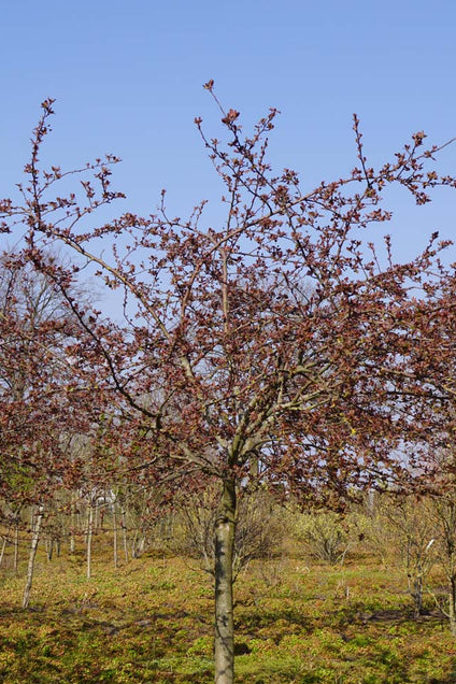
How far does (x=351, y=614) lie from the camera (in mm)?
15794

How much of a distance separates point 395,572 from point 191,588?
24.0 feet

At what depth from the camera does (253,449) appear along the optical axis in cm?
760

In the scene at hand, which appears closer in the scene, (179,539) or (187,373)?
(187,373)

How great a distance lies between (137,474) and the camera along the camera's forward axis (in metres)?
7.59

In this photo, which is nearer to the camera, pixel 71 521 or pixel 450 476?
pixel 450 476

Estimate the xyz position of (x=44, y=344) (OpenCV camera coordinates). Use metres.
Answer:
(-2.17, 0.03, 7.95)

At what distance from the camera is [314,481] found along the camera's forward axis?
7.46 metres

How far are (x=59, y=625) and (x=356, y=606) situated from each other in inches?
288

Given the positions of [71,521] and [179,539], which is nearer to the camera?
[179,539]

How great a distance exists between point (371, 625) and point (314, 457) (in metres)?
9.31

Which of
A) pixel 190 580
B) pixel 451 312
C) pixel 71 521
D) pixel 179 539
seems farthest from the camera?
pixel 71 521

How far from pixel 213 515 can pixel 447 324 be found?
10997 millimetres

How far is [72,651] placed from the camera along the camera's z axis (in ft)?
41.1

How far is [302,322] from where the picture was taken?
6762 mm

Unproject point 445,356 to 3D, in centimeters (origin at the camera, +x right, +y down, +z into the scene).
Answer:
(209, 14, 639)

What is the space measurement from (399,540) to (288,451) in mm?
10528

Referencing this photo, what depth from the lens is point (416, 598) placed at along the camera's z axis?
51.3 ft

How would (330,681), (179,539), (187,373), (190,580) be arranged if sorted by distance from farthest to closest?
(179,539) → (190,580) → (330,681) → (187,373)

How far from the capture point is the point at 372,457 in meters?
6.84

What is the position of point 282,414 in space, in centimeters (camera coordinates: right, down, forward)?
(59, 79, 723)

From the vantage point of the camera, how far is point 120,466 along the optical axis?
7.37 metres

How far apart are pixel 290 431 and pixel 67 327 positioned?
290cm
